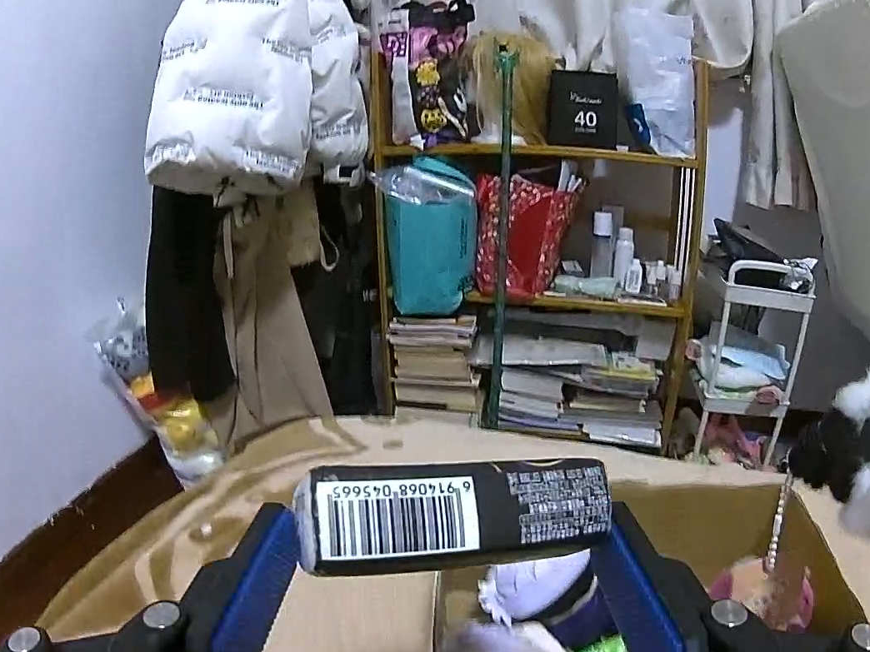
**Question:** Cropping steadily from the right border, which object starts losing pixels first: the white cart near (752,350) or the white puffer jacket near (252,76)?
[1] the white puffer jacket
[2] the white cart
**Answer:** [2] the white cart

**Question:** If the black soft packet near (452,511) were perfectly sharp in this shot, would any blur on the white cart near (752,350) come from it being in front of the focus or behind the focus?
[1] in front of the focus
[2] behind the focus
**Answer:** [2] behind the focus

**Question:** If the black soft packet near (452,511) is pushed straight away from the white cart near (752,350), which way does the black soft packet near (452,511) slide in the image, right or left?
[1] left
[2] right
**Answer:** [1] left

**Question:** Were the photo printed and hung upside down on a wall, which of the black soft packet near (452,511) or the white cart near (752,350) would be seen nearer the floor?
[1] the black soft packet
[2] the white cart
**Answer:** [2] the white cart

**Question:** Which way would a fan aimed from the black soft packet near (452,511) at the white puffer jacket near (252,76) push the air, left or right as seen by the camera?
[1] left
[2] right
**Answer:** [1] left

